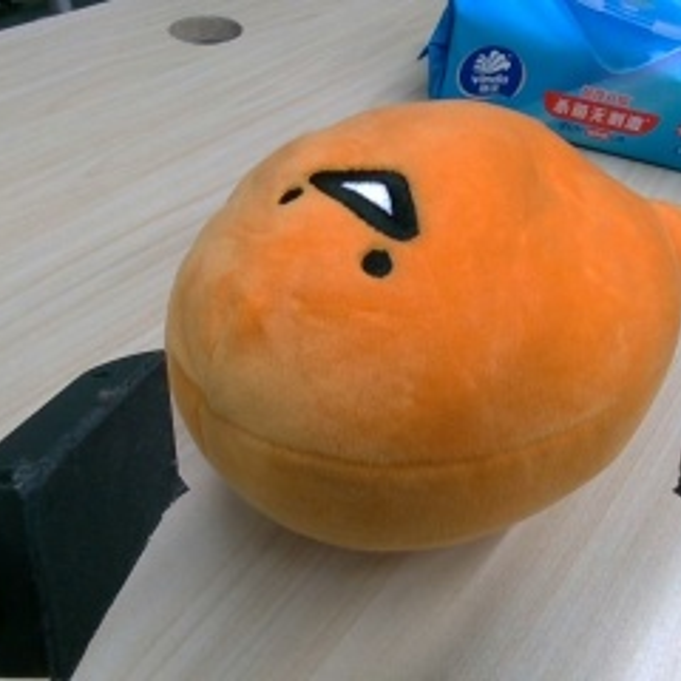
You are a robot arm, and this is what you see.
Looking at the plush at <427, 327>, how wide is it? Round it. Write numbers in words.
Four inches

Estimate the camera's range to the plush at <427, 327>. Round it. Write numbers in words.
Five inches

